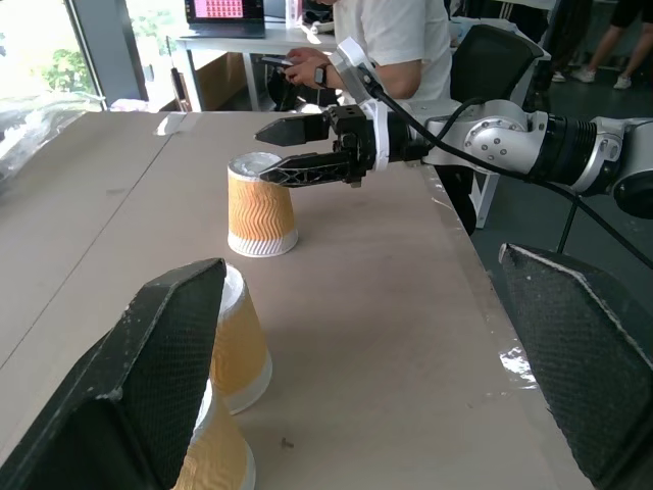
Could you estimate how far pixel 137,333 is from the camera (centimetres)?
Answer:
6.5
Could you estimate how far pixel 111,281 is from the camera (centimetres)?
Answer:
36.5
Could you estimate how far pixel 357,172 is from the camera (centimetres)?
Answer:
34.2
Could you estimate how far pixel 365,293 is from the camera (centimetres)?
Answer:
35.8
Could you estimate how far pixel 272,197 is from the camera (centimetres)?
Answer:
36.2
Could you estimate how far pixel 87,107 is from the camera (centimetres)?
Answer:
67.2
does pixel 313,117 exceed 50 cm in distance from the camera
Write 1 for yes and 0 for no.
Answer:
0
